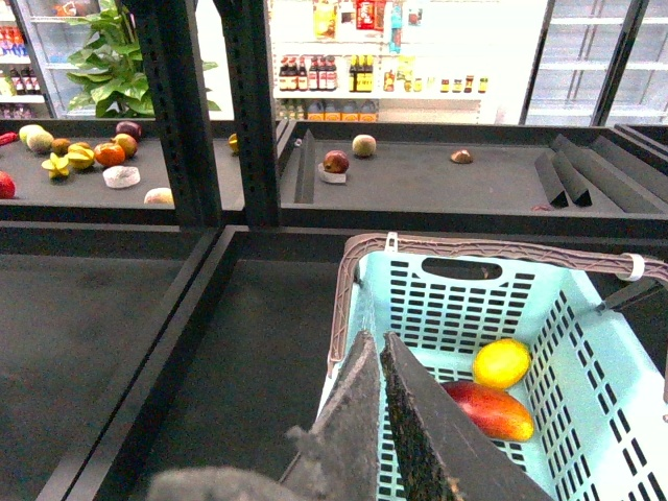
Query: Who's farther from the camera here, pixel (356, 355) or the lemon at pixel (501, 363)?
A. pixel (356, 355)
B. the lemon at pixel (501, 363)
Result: B
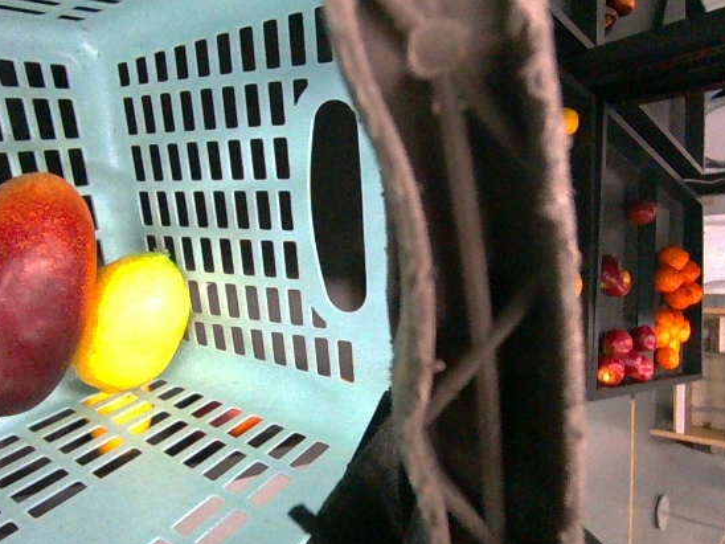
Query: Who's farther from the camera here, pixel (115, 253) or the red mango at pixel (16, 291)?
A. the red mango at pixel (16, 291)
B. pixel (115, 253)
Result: B
